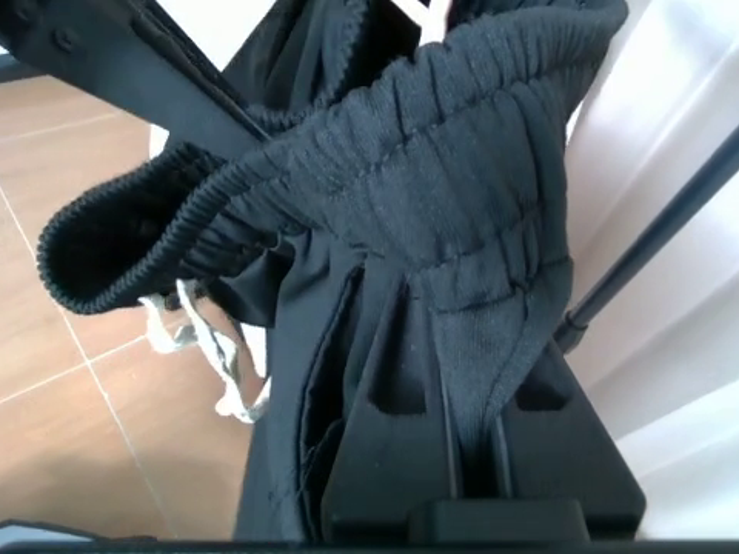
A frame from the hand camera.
For this image, determine the depth of the surface at 200,377.
Answer: 50.0 inches
how far is it the surface at 85,397 to the surface at 653,463
Answer: 50.0 inches
In three-dimensional space, how far apart are the surface at 200,377 and the surface at 134,330?
Answer: 8.3 inches
Which one is more distant from the lens: the surface at 656,380 or the surface at 85,397?
Answer: The surface at 85,397
If I'm looking through this camera, how far away is the surface at 96,408?
Answer: 46.4 inches
How far back from the lens is the surface at 653,463?
Answer: 38.1 inches
